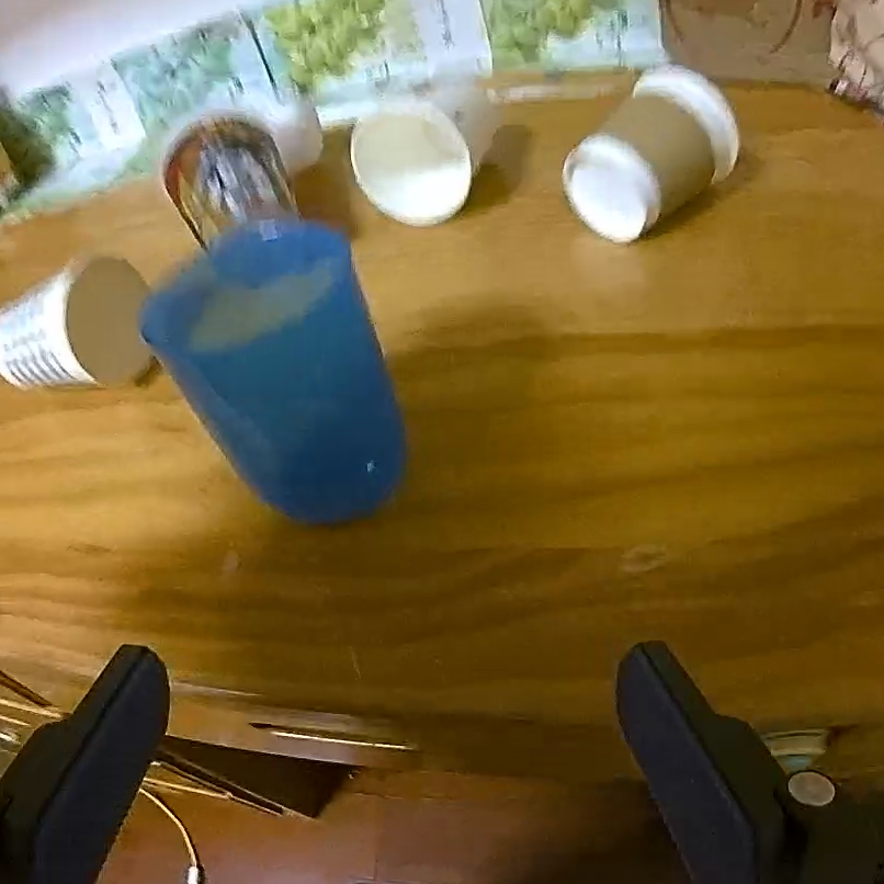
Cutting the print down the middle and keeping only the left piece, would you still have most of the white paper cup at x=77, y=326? yes
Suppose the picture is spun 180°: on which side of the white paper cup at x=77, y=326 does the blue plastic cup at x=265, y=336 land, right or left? left
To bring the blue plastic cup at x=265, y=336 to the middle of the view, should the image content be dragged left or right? right
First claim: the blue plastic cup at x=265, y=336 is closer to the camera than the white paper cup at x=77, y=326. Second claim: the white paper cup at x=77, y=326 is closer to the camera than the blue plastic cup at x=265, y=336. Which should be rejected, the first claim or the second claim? the second claim
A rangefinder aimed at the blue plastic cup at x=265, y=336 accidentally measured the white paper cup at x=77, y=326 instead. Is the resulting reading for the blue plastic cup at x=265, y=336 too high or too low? too high
